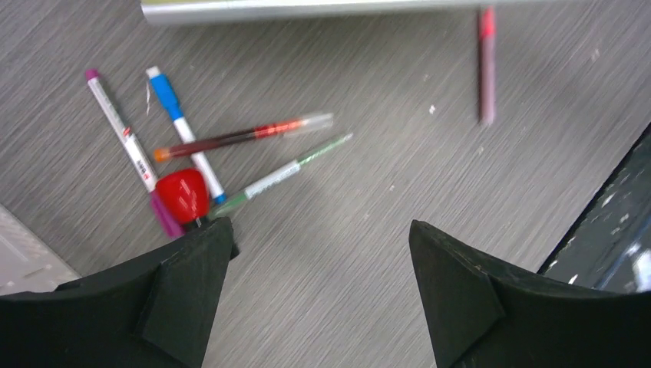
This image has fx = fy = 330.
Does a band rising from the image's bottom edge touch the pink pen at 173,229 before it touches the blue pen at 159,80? Yes
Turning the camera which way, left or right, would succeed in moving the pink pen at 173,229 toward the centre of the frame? Left
